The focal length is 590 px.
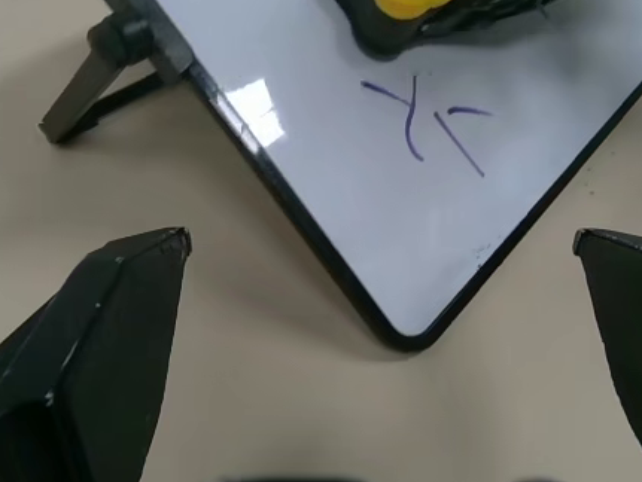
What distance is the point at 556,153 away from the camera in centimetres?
23.5

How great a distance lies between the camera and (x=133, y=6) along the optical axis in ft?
0.510

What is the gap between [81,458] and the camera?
0.064 meters

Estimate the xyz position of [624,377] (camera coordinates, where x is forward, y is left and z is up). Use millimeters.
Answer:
(87, -45, -20)

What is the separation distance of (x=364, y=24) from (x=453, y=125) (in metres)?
0.050

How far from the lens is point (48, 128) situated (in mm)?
211

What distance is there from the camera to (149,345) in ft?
0.273

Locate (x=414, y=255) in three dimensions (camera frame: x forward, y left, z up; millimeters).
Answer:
(193, -31, -5)

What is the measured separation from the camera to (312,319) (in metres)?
0.201

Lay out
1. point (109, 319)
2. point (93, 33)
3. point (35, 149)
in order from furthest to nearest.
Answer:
1. point (35, 149)
2. point (93, 33)
3. point (109, 319)

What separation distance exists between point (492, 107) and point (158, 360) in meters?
0.175

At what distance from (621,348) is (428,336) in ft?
0.332

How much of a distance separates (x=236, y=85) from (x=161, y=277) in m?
0.099

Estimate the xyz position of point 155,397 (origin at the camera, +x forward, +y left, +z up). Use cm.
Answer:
(8.6, 2.4, -2.3)

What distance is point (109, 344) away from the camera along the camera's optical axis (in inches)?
2.76

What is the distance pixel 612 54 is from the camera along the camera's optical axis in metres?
0.265

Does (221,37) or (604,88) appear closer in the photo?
(221,37)

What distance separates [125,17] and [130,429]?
0.118 metres

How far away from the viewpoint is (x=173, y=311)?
9.7 centimetres

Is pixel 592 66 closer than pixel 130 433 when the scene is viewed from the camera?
No

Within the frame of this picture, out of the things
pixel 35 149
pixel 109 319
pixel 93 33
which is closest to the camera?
pixel 109 319

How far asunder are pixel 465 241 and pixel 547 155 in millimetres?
60
